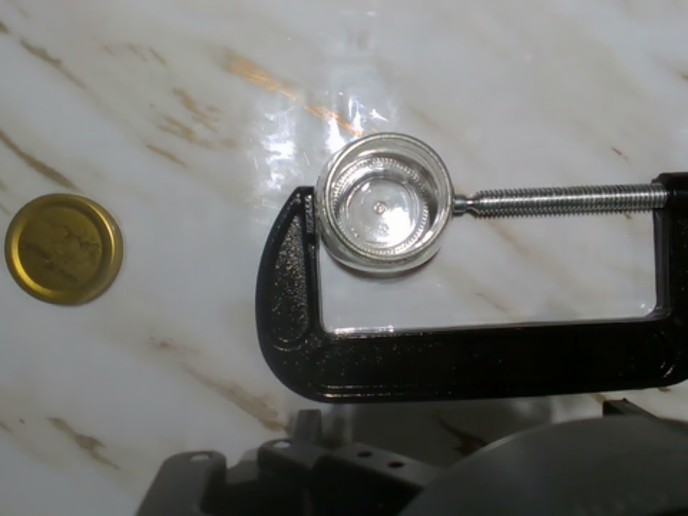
[INFO] the spot at (50, 235) camera distance: 42 cm
[INFO] the spot at (529, 91) camera distance: 42 cm
[INFO] the spot at (136, 42) camera distance: 42 cm
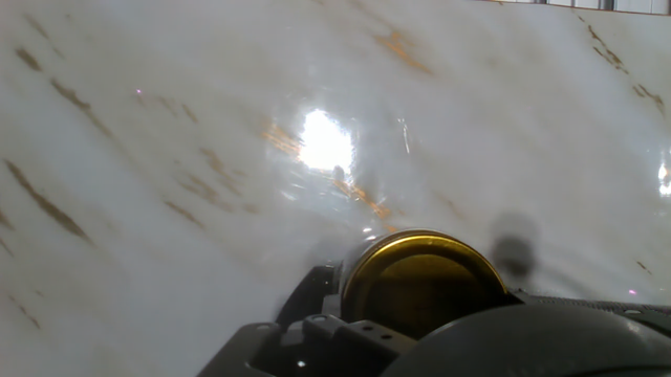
[INFO] the spot at (610, 300) camera distance: 31 cm
[INFO] the spot at (577, 122) camera distance: 31 cm
[INFO] the spot at (496, 18) camera distance: 31 cm
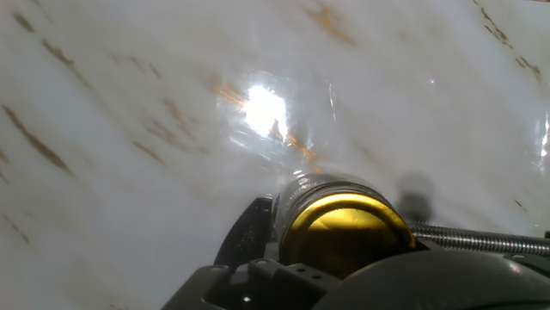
[INFO] the spot at (406, 86) camera distance: 31 cm
[INFO] the spot at (518, 126) camera distance: 31 cm
[INFO] the spot at (30, 133) camera distance: 30 cm
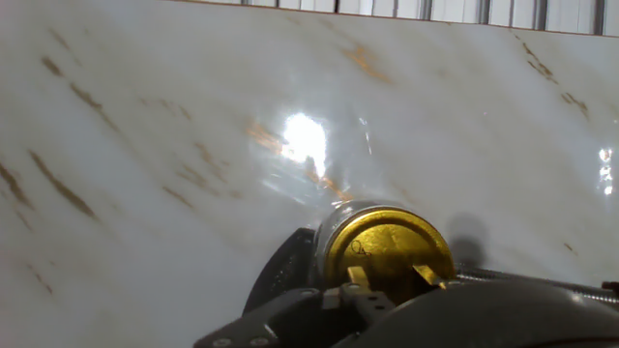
[INFO] the spot at (226, 271) camera distance: 32 cm
[INFO] the spot at (103, 109) camera distance: 33 cm
[INFO] the spot at (185, 197) camera distance: 33 cm
